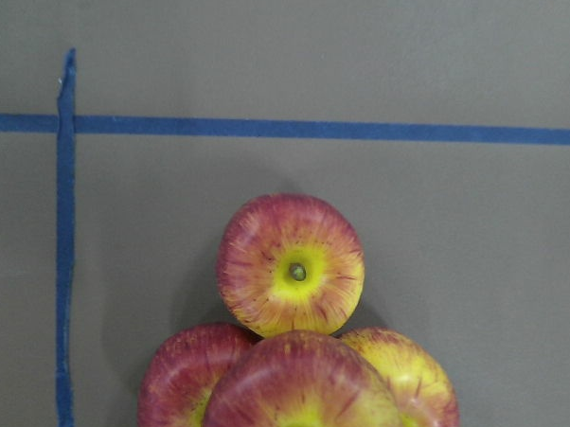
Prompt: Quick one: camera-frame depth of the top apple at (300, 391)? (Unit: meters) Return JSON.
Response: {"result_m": 0.142}

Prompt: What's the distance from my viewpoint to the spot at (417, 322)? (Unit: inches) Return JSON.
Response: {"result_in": 9.6}

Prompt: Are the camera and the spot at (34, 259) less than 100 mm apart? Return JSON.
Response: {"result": false}

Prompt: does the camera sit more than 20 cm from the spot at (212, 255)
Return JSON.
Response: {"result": true}

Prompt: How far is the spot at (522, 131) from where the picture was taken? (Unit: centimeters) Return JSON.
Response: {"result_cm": 25.0}

